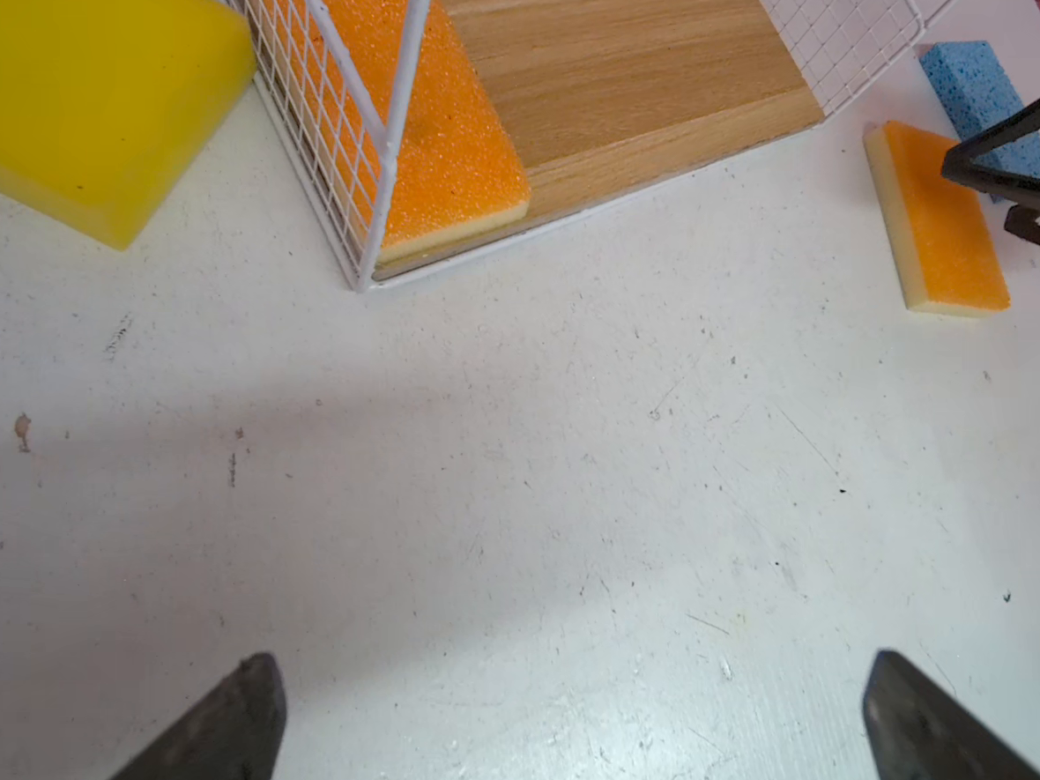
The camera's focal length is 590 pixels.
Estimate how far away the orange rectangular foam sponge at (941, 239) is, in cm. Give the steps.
Real size ≈ 12.0 cm
Edge pixels: (912, 127), (961, 315)
Apparent size = √((961 - 912)² + (315 - 127)²) = 194 px
Depth = focal length · real size / apparent size = 590 · 12.0 / 194 = 36.5 cm
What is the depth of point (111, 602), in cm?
17.1
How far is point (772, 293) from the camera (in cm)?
31.6
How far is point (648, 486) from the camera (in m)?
0.25
